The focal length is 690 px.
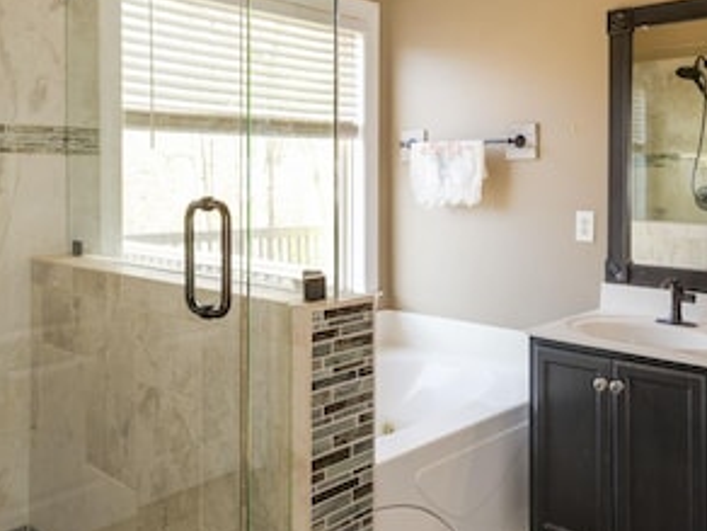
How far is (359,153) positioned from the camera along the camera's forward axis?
3.40 meters

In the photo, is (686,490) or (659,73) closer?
(686,490)

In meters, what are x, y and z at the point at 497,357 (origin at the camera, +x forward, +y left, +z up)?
(3.11, -0.65, -0.40)

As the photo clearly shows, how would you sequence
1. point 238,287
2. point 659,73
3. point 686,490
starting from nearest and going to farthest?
1. point 238,287
2. point 686,490
3. point 659,73

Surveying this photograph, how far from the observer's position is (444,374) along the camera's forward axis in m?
3.10

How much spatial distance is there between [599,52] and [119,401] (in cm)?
212

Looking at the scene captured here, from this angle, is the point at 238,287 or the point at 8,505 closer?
the point at 238,287

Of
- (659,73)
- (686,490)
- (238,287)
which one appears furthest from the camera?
(659,73)

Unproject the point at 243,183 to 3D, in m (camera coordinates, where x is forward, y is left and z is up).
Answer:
(1.71, 0.26, 0.21)

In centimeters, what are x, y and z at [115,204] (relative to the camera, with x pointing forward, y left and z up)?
(225, 75, 20)

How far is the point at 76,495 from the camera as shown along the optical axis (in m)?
2.29

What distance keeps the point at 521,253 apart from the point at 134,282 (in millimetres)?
1654

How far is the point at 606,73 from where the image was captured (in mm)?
2613

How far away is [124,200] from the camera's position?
7.28ft

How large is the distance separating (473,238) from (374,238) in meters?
0.54

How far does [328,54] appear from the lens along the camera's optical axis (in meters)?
1.78

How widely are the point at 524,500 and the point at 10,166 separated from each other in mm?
2147

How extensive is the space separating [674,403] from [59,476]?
1919 mm

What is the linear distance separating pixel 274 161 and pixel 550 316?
5.39ft

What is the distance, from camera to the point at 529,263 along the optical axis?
2.97 meters

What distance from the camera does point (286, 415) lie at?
1644mm

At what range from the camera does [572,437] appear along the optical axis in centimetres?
235

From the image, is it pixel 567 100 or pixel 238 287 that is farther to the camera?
pixel 567 100
